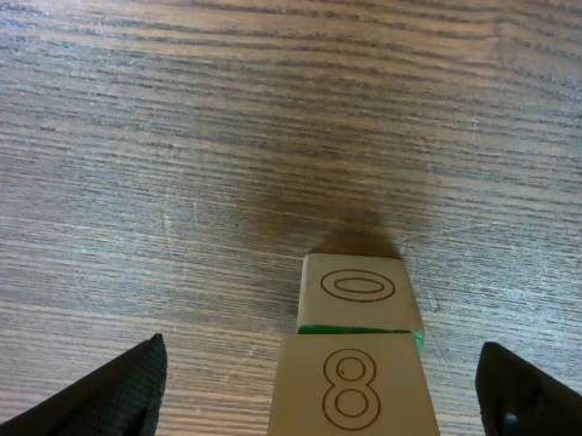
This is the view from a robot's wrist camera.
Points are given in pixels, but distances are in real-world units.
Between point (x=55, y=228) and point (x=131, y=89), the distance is 51 mm.
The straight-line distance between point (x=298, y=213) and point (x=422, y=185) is 35 mm.
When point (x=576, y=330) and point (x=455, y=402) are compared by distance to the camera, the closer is point (x=576, y=330).
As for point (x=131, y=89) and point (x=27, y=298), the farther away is point (x=27, y=298).
